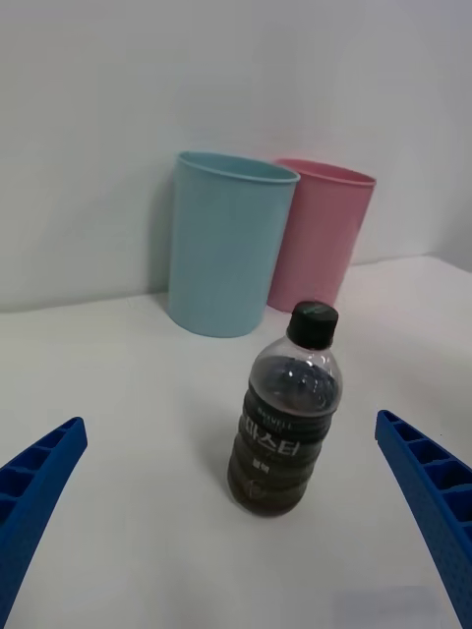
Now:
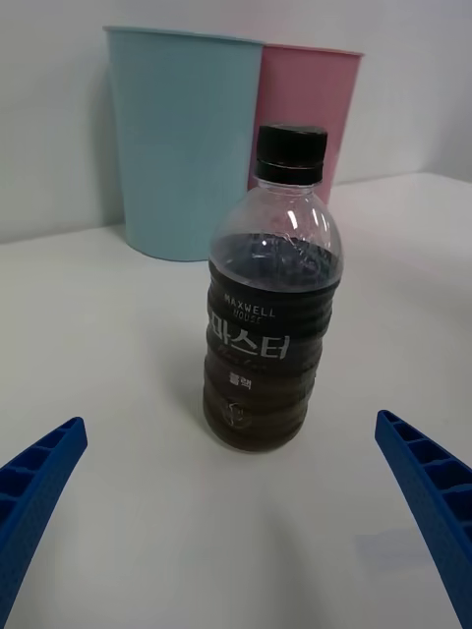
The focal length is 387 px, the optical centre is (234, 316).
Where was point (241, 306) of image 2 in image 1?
[269, 418]
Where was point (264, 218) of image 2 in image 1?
[290, 364]
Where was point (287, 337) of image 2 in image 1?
[298, 442]
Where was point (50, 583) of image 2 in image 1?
[118, 600]
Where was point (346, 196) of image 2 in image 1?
[357, 278]
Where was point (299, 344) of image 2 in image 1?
[306, 447]
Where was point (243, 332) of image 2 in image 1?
[268, 435]
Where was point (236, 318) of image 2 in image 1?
[264, 425]
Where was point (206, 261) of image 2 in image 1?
[233, 338]
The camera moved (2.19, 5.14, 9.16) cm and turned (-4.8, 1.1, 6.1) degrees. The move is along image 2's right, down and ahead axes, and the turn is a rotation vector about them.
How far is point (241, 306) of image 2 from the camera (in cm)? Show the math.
Same point in image 1: (269, 418)
Lens distortion: small
Corrected for the turn = (269, 418) rotated by (4.8, -1.1, -6.1) degrees = (270, 380)
Parallax in y = 380 - 306 = 74 px
Pixels from centre = 380 - 316 = 64 px
Depth = (focal length * move down - pixels from centre * move ahead) / parallax = (387 * 5.14 - 64 * 9.16) / 74 = (1989.18 - 586.24) / 74 = 1402.94 / 74 = 19.0 cm
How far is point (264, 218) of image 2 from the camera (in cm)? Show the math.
Same point in image 1: (290, 364)
Lens distortion: small
Corrected for the turn = (290, 364) rotated by (4.8, -1.1, -6.1) degrees = (285, 326)
Parallax in y = 326 - 218 = 108 px
Pixels from centre = 326 - 316 = 10 px
Depth = (focal length * move down - pixels from centre * move ahead) / parallax = (387 * 5.14 - 10 * 9.16) / 108 = (1989.18 - 91.6) / 108 = 1897.58 / 108 = 17.6 cm
